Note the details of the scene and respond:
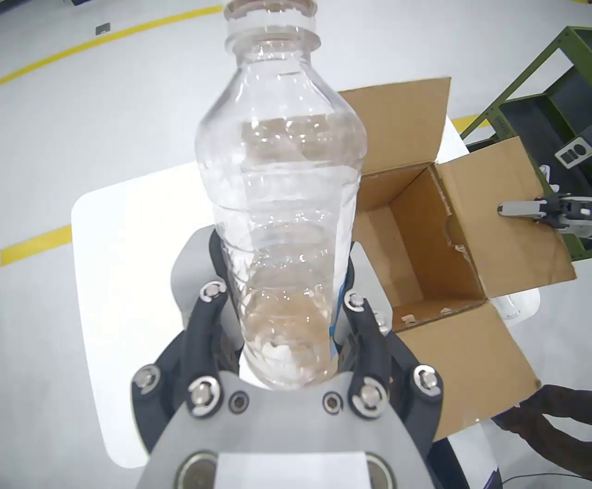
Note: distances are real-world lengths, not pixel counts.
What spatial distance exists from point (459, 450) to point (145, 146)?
6.286ft

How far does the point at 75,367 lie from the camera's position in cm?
96.0

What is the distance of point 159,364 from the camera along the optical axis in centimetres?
7.0

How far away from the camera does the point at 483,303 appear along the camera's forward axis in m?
0.306

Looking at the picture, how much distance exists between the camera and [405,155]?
1.083ft

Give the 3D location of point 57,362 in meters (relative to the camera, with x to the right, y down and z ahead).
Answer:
(-1.102, 0.558, 0.959)

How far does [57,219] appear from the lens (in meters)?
1.116

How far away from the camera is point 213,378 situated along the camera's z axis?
6.1 centimetres

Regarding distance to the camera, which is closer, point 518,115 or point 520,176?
point 520,176

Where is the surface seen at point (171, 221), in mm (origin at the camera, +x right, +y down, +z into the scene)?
(-262, -55, 490)

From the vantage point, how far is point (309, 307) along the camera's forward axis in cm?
9.1

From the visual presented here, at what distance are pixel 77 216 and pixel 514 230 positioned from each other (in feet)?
2.770

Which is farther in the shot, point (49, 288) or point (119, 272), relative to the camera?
point (49, 288)

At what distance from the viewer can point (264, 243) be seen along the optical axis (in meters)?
0.079

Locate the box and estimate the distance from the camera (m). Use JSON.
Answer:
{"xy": [416, 139], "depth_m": 0.317}

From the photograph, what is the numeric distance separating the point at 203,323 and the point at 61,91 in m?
2.187

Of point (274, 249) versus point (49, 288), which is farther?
point (49, 288)

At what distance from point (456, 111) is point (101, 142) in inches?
87.23

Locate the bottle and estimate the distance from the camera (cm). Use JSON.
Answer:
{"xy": [282, 204], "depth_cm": 7.3}
